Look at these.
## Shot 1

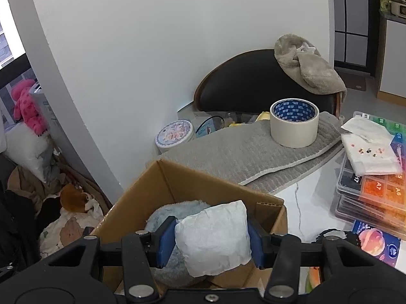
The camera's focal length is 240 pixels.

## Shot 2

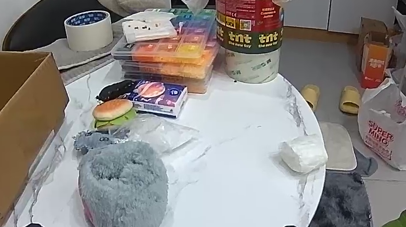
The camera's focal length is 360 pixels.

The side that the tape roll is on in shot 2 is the left.
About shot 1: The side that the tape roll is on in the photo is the right.
